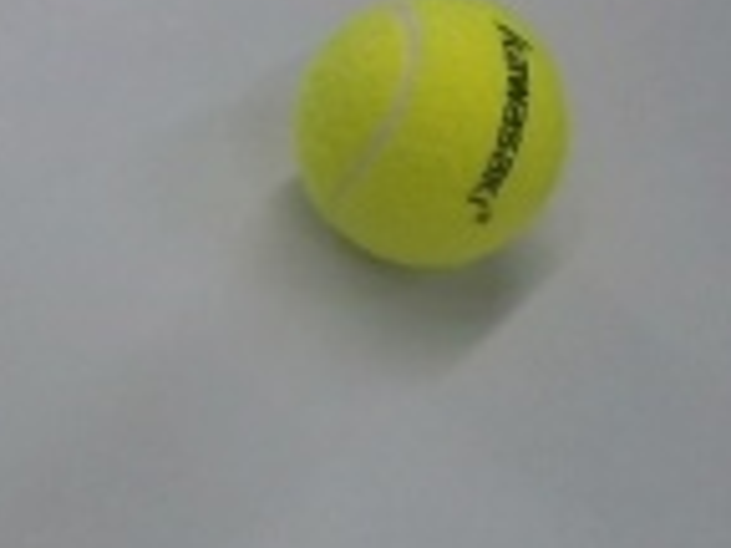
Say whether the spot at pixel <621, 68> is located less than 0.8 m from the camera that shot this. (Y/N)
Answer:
Y
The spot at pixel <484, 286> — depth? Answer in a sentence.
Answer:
The scene depth at the spot at pixel <484, 286> is 0.291 m.
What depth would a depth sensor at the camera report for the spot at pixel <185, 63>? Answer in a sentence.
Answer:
The spot at pixel <185, 63> appears at a camera distance of 0.323 m.
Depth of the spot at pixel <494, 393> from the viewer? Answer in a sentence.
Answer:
The spot at pixel <494, 393> lies at roughly 0.270 m from the camera.
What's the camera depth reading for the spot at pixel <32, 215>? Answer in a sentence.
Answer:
The z-distance from the camera to the spot at pixel <32, 215> is 0.276 m.
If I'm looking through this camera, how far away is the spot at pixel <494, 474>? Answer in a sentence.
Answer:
Measured from the camera, the spot at pixel <494, 474> is 0.255 m away.
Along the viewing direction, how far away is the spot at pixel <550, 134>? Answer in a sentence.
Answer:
Seen from the camera, the spot at pixel <550, 134> lies at a depth of 0.259 m.
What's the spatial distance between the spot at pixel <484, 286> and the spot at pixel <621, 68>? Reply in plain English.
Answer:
Straight-line distance, the spot at pixel <484, 286> to the spot at pixel <621, 68>: 0.112 m.
